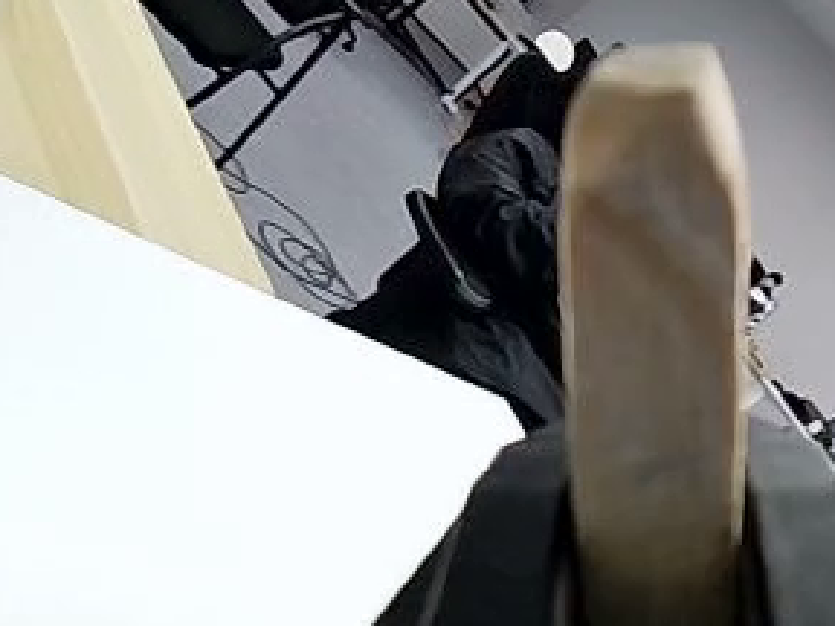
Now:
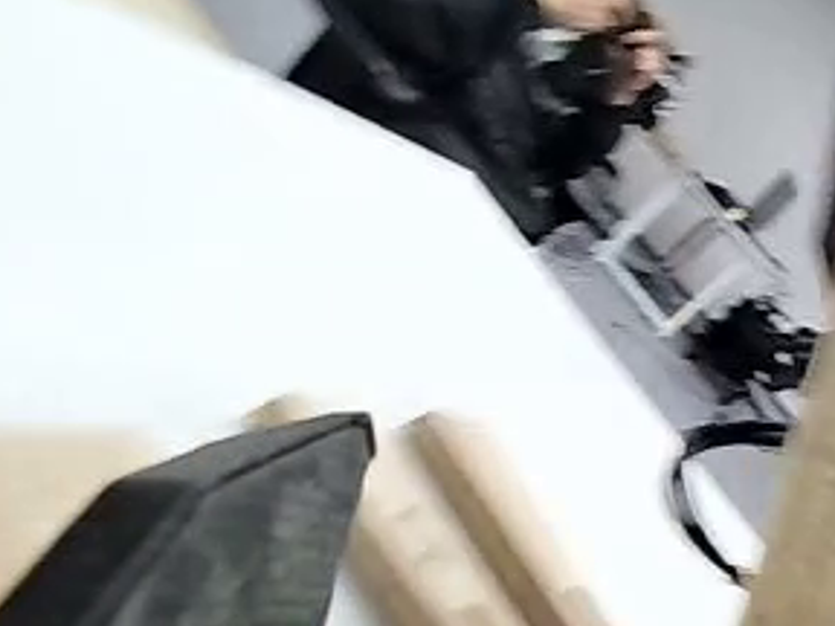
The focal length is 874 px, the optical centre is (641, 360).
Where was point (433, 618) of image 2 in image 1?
out of view
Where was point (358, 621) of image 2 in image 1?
out of view
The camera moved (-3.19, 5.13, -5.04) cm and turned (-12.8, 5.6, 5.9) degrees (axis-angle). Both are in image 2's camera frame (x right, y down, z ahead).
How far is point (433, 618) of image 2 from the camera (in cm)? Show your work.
Match in image 1: out of view, so can't triangulate
Depth ≈ 29.1 cm
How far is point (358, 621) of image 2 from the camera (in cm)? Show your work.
Match in image 1: out of view, so can't triangulate
Depth ≈ 29.4 cm
